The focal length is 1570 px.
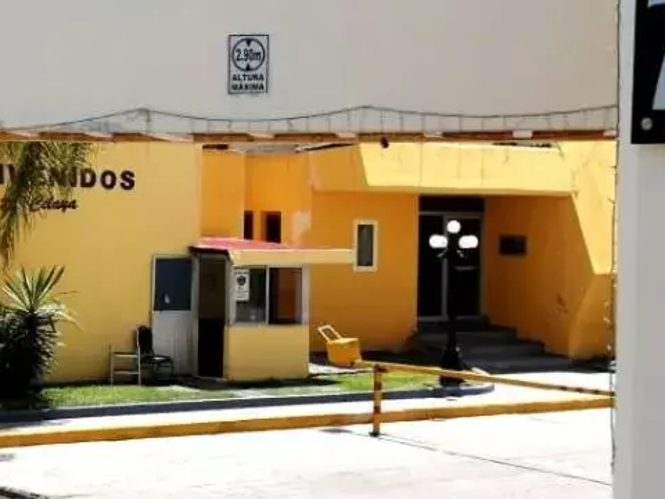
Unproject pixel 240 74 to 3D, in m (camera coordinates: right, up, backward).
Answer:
(-0.72, 1.38, -12.33)

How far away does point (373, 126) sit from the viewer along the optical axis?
12188 millimetres

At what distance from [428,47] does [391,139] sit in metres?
0.90

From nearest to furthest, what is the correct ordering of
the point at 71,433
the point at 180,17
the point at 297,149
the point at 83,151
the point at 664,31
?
the point at 664,31 < the point at 180,17 < the point at 71,433 < the point at 83,151 < the point at 297,149

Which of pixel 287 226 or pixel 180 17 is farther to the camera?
pixel 287 226

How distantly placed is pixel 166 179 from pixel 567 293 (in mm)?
9654

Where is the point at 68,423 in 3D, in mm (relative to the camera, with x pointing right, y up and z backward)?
(-3156, -2090, -18597)

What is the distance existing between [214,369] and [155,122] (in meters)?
12.4

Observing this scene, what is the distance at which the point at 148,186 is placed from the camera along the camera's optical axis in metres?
24.3

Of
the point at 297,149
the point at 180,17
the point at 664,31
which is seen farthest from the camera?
the point at 297,149

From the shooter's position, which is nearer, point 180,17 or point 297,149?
point 180,17

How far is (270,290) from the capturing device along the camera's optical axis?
25042mm

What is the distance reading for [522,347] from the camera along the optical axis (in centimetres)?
3095

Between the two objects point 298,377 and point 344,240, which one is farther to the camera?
point 344,240

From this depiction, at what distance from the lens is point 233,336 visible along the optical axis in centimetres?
2412

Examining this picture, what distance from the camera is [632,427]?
5.84 m

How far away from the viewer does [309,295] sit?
27336 millimetres

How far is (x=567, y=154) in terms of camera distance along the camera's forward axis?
101 ft

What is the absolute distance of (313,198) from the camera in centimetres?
2926

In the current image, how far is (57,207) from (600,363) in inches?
464

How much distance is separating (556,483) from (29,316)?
810 centimetres

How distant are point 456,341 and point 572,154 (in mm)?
5312

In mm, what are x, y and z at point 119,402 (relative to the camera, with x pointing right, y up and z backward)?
(-2791, -2018, -20485)
